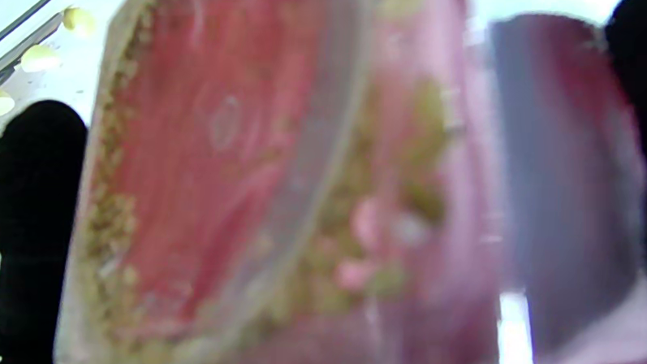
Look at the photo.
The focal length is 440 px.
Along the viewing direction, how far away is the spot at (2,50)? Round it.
Somewhere near 21 in.
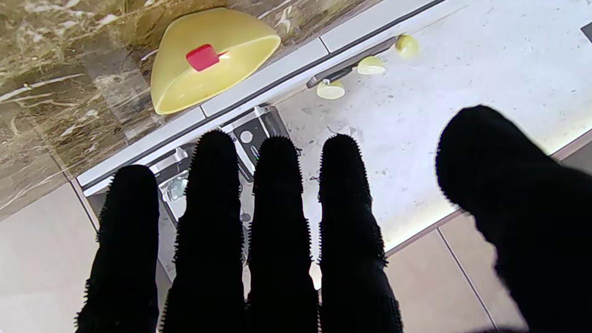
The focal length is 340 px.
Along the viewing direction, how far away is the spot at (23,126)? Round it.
Somewhere near 9 in.
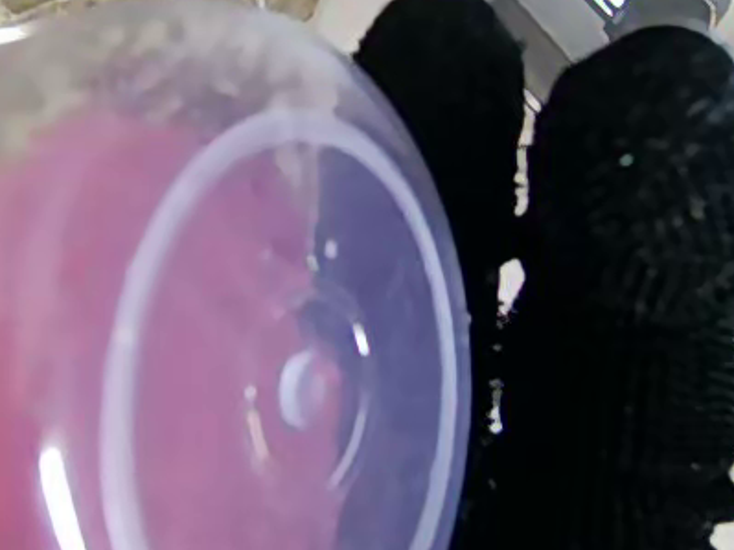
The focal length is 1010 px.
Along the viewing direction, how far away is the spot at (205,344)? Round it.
Somewhere near 3 in.
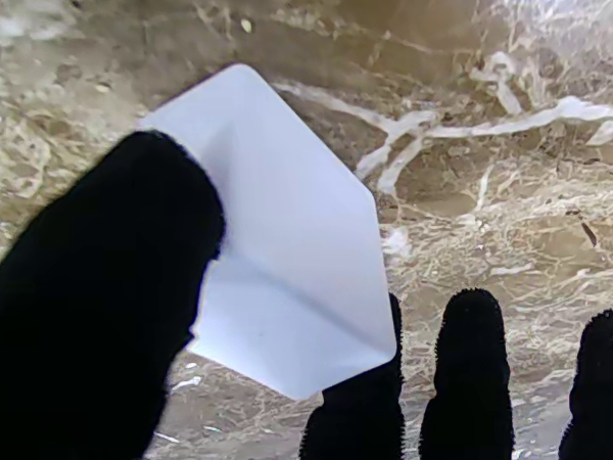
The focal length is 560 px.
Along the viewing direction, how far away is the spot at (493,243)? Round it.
Somewhere near 8 in.
